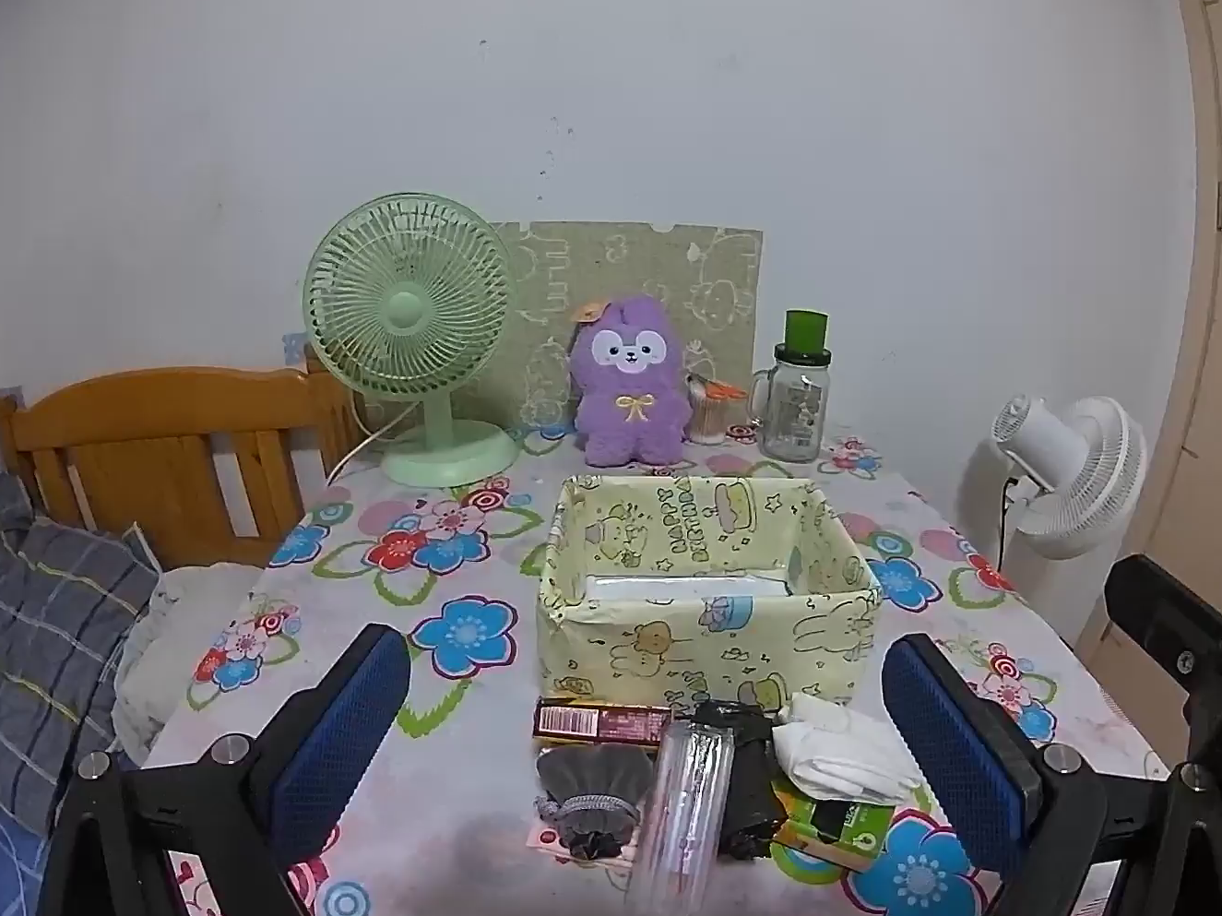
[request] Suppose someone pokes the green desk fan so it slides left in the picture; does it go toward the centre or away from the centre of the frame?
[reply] Away from the centre
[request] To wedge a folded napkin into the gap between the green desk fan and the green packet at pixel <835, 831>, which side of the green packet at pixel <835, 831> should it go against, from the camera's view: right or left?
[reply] Left
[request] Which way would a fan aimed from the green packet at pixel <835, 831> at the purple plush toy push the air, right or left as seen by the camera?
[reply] Left
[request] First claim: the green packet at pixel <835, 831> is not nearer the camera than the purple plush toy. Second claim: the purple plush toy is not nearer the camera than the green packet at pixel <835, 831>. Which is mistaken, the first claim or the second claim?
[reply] The first claim
